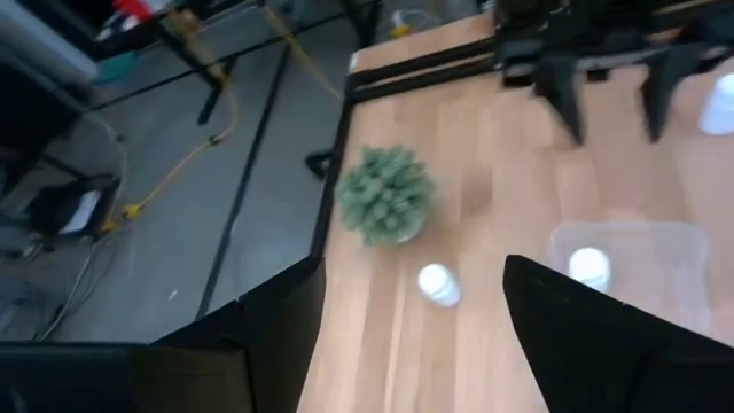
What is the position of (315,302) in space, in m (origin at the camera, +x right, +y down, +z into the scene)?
(-0.014, 0.024, 0.098)

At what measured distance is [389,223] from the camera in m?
0.525

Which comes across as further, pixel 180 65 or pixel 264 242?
pixel 180 65

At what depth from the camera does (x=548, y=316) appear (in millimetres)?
82

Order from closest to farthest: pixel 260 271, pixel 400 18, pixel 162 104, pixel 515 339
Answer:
pixel 515 339 → pixel 260 271 → pixel 400 18 → pixel 162 104

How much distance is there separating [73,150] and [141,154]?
1327 millimetres

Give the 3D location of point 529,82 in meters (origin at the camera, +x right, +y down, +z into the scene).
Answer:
(0.159, -0.127, 0.368)

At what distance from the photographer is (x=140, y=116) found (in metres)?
3.842

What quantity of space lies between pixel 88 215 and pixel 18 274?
0.922 m

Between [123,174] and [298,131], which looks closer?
[298,131]

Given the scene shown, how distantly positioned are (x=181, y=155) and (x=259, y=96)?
0.816 metres

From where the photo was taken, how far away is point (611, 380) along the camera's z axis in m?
0.064

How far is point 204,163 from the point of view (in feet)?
9.323

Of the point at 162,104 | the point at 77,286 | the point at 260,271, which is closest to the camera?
the point at 260,271

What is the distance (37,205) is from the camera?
2.976m

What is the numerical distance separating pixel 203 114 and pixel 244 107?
51.3 centimetres

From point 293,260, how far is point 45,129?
3.473m

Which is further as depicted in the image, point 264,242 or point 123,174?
point 123,174

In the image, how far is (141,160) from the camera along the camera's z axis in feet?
10.936

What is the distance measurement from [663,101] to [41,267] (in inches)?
159.93

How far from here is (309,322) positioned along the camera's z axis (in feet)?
0.303

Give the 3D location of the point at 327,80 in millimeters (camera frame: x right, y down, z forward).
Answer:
(-312, -940, 2703)

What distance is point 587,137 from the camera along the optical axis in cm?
57.0
